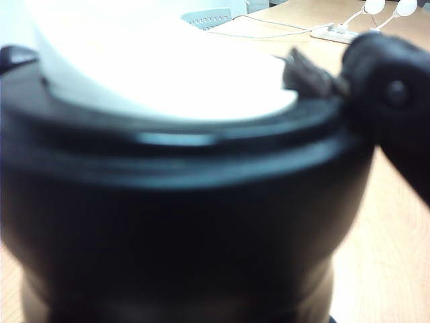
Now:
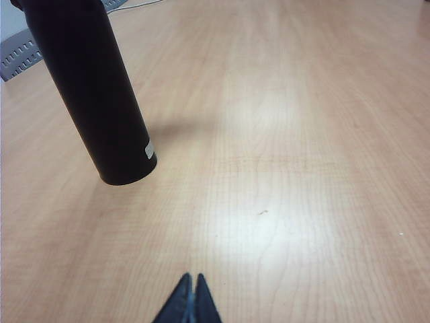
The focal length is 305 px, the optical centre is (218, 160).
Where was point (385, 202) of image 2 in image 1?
out of view
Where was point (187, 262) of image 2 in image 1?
out of view
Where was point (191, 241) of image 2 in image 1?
out of view
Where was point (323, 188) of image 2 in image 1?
out of view
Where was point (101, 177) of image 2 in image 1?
out of view
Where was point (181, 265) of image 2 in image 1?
out of view
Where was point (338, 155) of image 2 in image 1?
out of view
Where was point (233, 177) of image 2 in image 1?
out of view
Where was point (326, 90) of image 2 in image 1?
out of view
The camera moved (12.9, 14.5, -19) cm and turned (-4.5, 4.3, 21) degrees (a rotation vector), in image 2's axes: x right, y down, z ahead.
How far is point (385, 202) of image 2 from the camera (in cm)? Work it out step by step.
Match in image 1: out of view, so can't triangulate
Estimated depth ≈ 25.0 cm
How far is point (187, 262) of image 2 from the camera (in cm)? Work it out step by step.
Match in image 1: out of view, so can't triangulate
Estimated depth ≈ 23.4 cm
